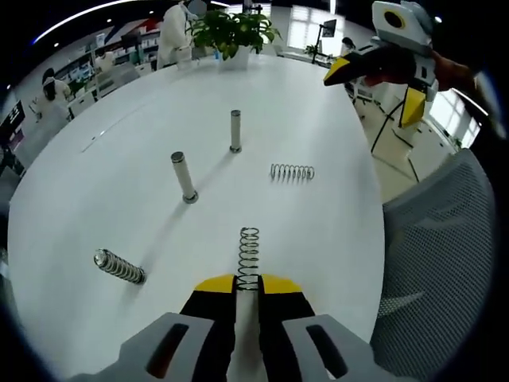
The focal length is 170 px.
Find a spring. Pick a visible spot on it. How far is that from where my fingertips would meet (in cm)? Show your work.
Where the fingertips would meet: at (255, 277), depth ≈ 11.6 cm
Spring: at (248, 252), depth ≈ 14.2 cm
Ahead = object depth - fingertip depth = 14.2 - 11.6 = 2.6 cm
Right of the fingertips ≈ -0.5 cm
Down from the fingertips ≈ -1.1 cm
Total distance = sqrt(ahead^2 + right^2 + down^2) = sqrt(2.6^2 + (-0.5)^2 + (-1.1)^2) = 2.9 cm
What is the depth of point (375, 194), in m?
0.20
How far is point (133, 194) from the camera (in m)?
0.17
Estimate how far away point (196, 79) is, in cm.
47.9
